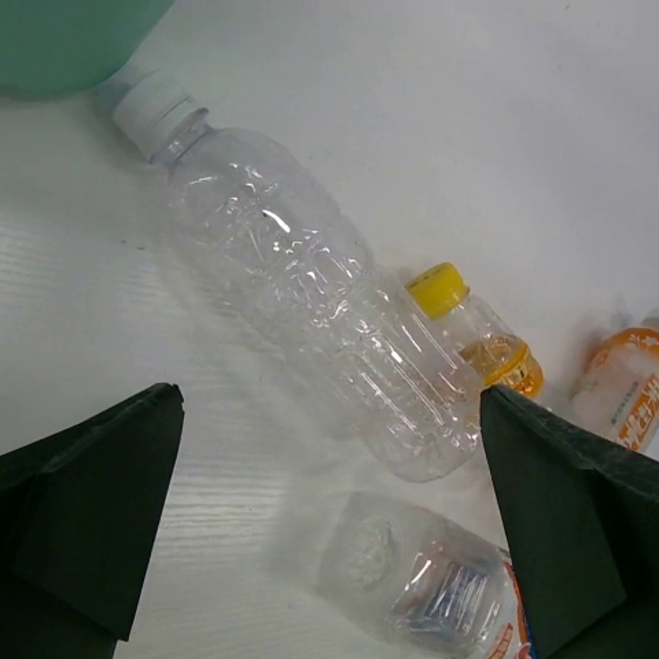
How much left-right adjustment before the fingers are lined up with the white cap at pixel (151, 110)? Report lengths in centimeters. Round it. 7 centimetres left
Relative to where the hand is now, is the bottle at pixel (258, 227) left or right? Left
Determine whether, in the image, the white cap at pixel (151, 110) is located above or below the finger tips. Above
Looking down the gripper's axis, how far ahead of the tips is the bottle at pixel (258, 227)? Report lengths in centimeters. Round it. 10 centimetres
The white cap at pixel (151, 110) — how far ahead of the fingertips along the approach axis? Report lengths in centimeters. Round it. 12 centimetres
